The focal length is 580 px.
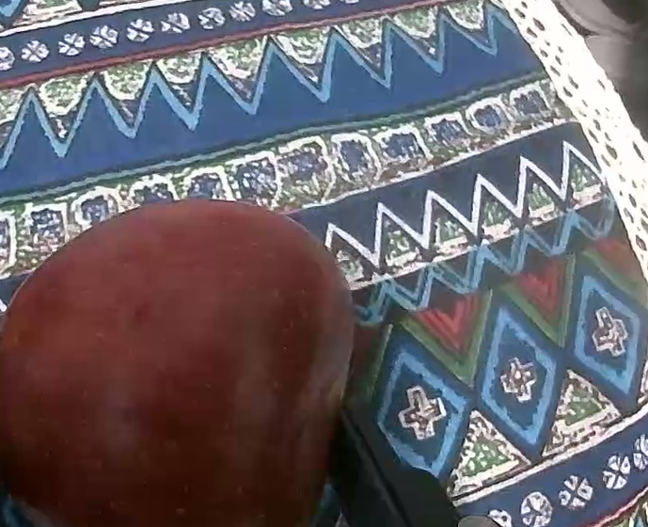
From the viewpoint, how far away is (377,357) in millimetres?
171

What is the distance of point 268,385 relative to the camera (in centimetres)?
8.8

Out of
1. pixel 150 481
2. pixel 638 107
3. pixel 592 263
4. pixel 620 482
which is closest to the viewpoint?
pixel 150 481

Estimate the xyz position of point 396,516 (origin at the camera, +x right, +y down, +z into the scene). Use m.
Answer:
(0.013, 0.038, 0.083)

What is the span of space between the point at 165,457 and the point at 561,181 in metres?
0.164

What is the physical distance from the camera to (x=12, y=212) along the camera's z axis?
0.171 meters

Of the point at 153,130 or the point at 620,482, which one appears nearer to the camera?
the point at 620,482

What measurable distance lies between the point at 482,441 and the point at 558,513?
35 mm

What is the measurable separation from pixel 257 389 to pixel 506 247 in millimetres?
123

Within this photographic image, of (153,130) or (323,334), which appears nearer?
(323,334)

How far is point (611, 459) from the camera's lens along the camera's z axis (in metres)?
0.159

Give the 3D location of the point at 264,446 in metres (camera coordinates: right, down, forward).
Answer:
(-0.008, 0.029, 0.088)

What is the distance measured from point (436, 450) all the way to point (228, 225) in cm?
10.1

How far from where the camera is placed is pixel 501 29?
0.218 meters

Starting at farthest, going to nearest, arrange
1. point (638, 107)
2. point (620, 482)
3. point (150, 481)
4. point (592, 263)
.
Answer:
point (638, 107) → point (592, 263) → point (620, 482) → point (150, 481)

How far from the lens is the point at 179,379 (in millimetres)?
82

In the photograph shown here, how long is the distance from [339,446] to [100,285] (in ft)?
0.177

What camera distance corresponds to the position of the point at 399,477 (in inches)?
3.60

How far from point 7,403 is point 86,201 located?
0.106 m

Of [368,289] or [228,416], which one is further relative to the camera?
[368,289]

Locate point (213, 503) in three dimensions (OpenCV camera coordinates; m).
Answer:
(-0.016, 0.037, 0.084)

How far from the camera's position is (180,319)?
84 mm

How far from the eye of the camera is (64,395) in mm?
80
